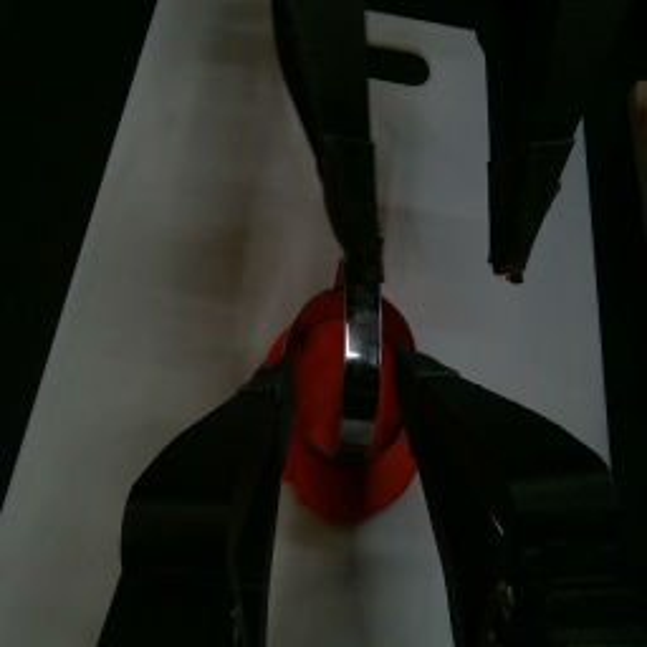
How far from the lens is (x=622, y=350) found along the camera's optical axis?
8.25 inches

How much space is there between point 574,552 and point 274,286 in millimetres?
162

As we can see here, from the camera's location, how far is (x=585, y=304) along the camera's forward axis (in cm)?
21.5

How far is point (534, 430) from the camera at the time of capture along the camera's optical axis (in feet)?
0.278

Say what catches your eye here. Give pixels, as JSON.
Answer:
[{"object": "cutter", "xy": [362, 355]}, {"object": "dough", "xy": [342, 468]}]

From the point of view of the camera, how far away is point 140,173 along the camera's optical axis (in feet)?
0.730

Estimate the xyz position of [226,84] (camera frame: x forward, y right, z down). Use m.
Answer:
(0.241, -0.059, -0.110)

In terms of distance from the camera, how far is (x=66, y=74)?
0.238 metres

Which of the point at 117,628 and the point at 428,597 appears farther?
the point at 428,597

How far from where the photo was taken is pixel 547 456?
0.076m

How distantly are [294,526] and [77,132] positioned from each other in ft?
0.676

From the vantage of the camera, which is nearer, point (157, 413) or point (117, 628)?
point (117, 628)

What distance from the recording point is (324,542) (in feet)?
0.584

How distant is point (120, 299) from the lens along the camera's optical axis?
20.3cm

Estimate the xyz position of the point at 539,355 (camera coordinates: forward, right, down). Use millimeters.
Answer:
(207, 114, 12)

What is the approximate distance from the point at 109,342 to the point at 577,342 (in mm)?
243

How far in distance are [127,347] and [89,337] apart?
0.020m

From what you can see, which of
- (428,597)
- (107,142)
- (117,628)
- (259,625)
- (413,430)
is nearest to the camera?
(117,628)
